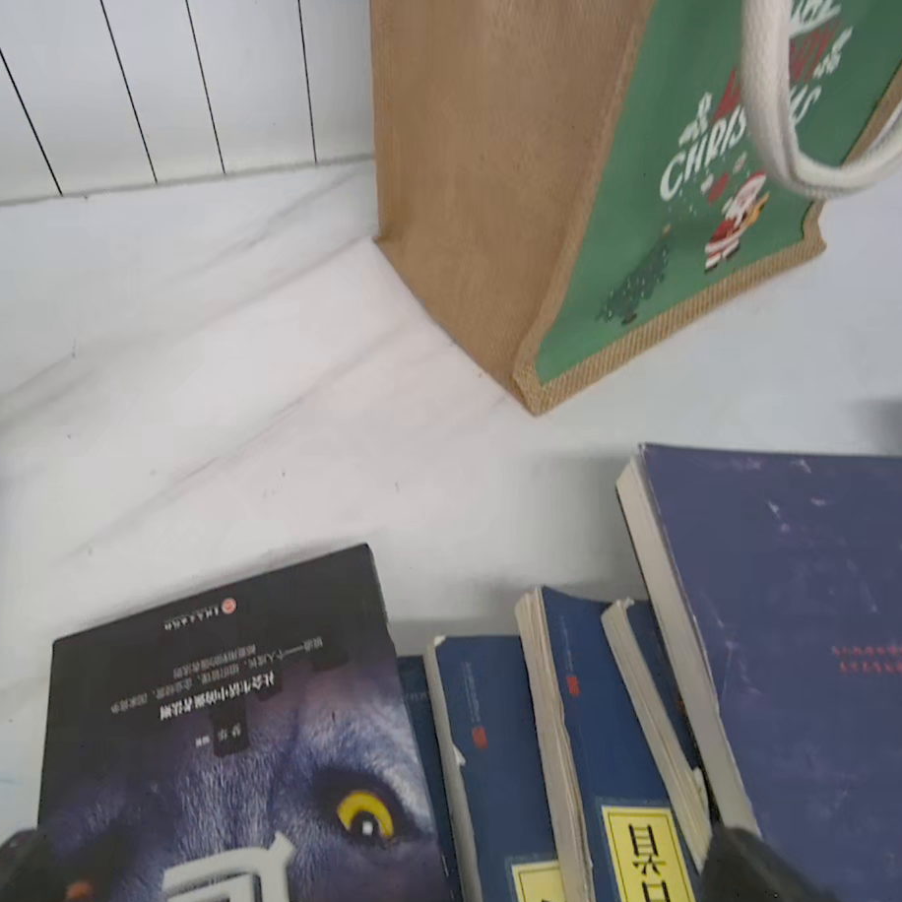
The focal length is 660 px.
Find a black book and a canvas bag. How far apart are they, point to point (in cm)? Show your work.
Black book: at (234, 768), depth ≈ 24.2 cm
Canvas bag: at (613, 148), depth ≈ 26.5 cm
Offset in the image plane ≈ 26.6 cm
Depth offset = 26.5 - 24.2 = 2.3 cm
Total distance = √(offset in the image plane² + depth offset²) = √(26.6² + 2.3²) = 26.7 cm
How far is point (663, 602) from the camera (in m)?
0.263
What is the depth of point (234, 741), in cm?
24.7
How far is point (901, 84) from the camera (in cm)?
36.0
